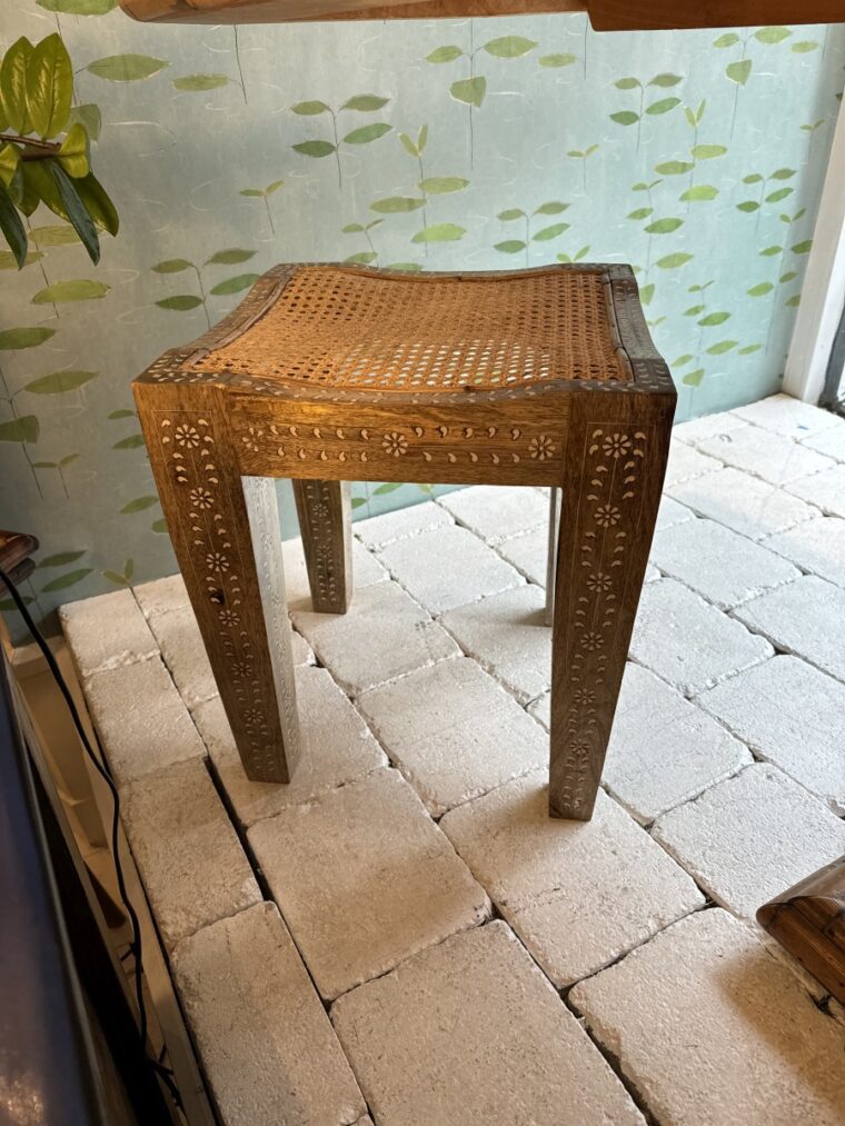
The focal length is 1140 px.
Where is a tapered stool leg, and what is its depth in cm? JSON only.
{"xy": [599, 580], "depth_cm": 87.2}
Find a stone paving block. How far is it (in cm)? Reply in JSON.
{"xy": [569, 877], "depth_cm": 96.6}
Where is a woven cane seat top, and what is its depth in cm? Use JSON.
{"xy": [426, 330], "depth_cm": 97.9}
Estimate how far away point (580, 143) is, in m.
1.408
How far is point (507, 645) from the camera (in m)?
1.228
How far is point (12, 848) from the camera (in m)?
0.501
